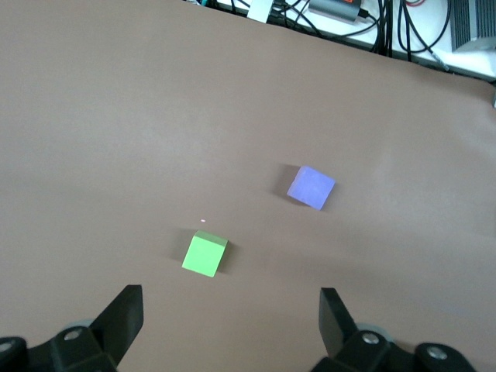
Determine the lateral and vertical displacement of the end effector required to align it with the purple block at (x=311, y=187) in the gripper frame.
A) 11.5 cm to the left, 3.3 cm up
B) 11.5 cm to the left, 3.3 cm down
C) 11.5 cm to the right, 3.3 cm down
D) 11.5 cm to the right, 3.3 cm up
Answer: D
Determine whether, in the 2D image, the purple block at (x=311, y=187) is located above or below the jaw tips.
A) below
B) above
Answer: B
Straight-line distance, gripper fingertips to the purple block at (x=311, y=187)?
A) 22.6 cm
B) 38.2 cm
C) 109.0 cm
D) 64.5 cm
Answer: B
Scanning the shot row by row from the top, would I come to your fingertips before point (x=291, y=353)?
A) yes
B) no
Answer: A
